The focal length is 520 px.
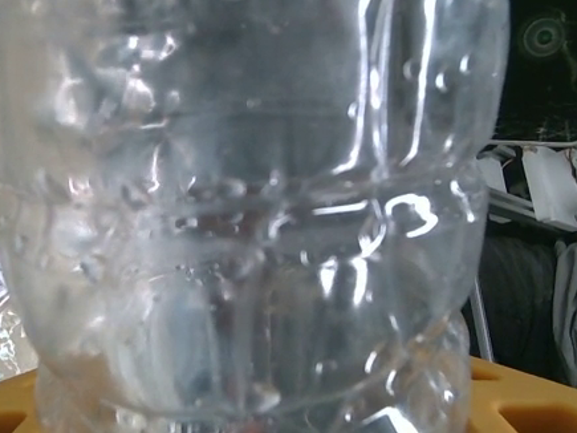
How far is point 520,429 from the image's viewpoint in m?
0.076

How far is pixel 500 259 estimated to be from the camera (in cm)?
92.0

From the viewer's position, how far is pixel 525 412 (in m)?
0.075

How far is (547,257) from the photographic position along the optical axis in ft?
3.275

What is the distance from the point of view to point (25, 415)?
0.070 metres

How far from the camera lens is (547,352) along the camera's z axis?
90.6cm

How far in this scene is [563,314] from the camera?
90.7 cm

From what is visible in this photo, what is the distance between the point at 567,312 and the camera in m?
0.904

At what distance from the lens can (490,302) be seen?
2.860 ft
